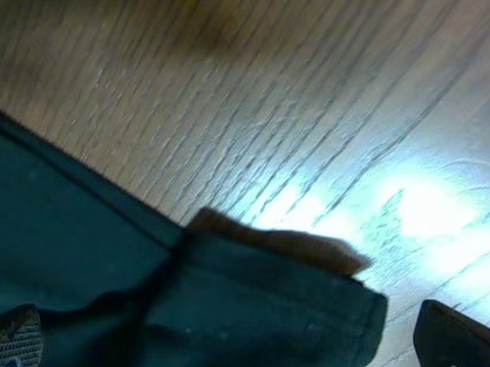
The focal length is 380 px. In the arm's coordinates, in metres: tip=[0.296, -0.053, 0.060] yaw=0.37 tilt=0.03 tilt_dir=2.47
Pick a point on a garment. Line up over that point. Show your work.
Garment: pixel (194, 321)
Spot straight below the gripper: (228, 209)
Gap right in the image ≈ -0.015 m
Gap up in the image ≈ -0.047 m
Image right, in the arm's axes = (cos(yaw), sin(yaw)) = (cos(0.37), sin(0.37)) = (0.932, 0.362)
Image up, in the arm's axes = (-sin(yaw), cos(yaw)) = (-0.362, 0.932)
Move = gap right · image right + gap up · image up = -0.015 · (0.932, 0.362) + (-0.047) · (-0.362, 0.932) = (0.003, -0.049) m
Goal = tip + move = (0.296, -0.053) + (0.003, -0.049) = (0.299, -0.102) m
Distance to move = √(0.003² + (-0.049)²) = 0.049 m
Lined up before the move (within 0.02 m)? 0.049 ≥ 0.02, so no
